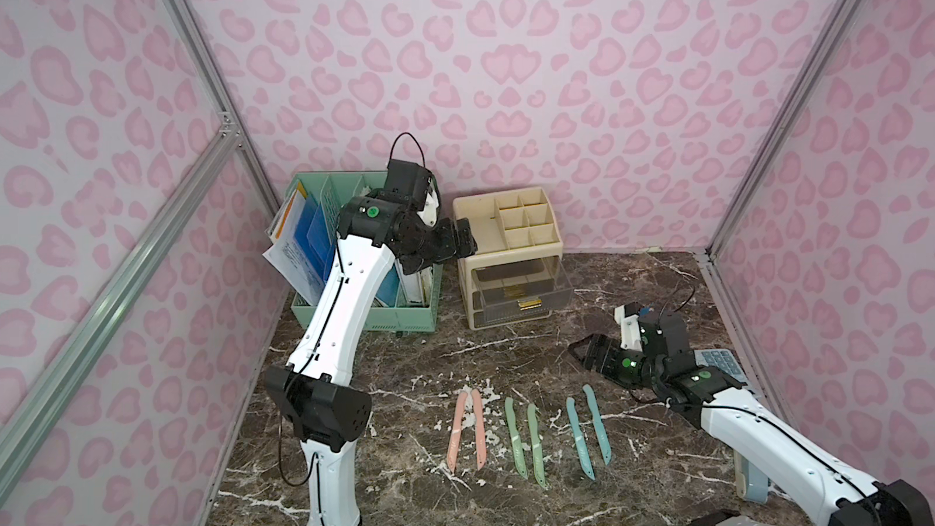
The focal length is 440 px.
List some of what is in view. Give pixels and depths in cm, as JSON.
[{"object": "beige three-drawer organizer", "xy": [513, 273], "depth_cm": 97.3}, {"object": "teal fruit knife", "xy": [582, 447], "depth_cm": 88.0}]
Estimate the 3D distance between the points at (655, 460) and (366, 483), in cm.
56.9
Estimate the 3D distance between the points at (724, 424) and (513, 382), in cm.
49.3
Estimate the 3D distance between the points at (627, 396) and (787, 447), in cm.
46.9
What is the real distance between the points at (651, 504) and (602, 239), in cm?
70.0
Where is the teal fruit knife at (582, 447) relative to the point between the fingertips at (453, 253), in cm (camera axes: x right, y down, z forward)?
25.6, 38.6, 6.1
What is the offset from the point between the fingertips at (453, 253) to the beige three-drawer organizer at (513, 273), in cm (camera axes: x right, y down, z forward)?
12.3, 3.2, 15.3
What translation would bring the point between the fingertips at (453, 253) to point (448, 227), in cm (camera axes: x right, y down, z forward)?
-0.2, -3.5, -10.3
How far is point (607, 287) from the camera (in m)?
1.159
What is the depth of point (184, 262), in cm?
83.2
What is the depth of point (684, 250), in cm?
126.0
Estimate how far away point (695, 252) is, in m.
1.263
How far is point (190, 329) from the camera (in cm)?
84.7
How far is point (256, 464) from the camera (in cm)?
86.9
